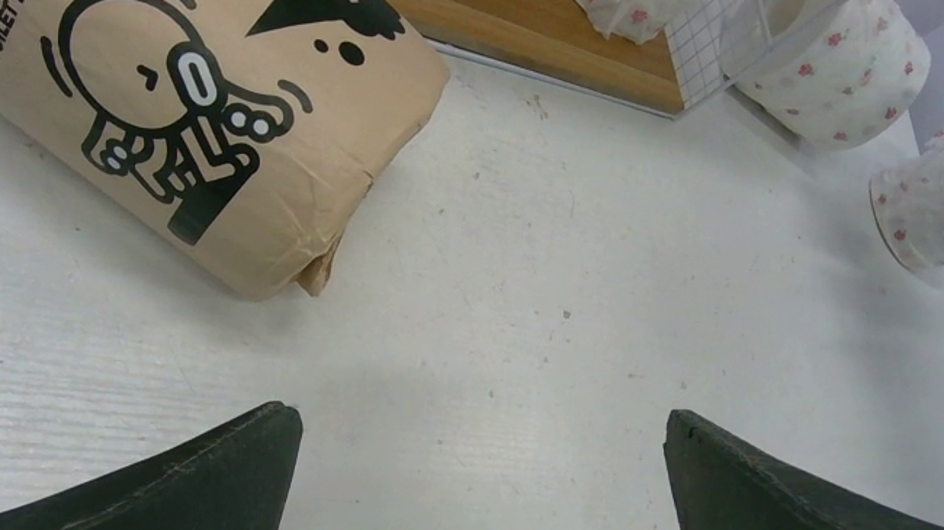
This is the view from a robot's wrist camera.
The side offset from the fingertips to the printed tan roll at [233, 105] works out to 0.07 metres to the left.
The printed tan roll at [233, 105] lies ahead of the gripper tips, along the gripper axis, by 0.07 metres.
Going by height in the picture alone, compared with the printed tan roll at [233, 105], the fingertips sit lower.
